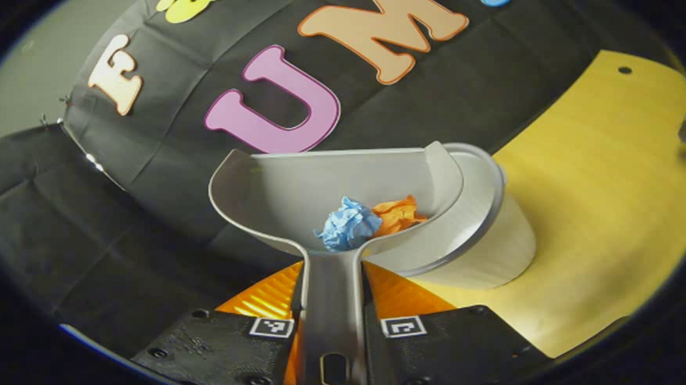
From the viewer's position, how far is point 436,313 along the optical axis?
7.3cm

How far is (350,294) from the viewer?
0.103m

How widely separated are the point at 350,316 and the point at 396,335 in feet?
0.107

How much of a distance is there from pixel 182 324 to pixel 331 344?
2.21 inches

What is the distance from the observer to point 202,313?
0.226 feet

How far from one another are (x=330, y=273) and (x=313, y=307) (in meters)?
0.022

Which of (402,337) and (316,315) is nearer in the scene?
(402,337)

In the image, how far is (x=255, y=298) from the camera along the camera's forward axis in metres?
0.092

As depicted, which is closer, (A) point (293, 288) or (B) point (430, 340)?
(B) point (430, 340)

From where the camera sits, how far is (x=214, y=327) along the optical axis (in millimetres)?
62

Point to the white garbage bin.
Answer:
[502, 239]

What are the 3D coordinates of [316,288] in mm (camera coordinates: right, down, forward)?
(-12, 50, 106)

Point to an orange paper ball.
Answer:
(399, 213)

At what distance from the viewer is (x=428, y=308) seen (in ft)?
0.281

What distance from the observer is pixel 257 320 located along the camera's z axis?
0.231ft

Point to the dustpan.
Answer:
(330, 199)

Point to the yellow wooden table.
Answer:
(603,199)

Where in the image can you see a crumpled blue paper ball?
[348,224]

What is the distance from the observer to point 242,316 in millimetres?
71

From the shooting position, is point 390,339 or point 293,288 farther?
point 293,288

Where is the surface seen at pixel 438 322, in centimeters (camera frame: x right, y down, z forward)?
(3.2, 5.0, 6.8)

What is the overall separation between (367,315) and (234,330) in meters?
0.049
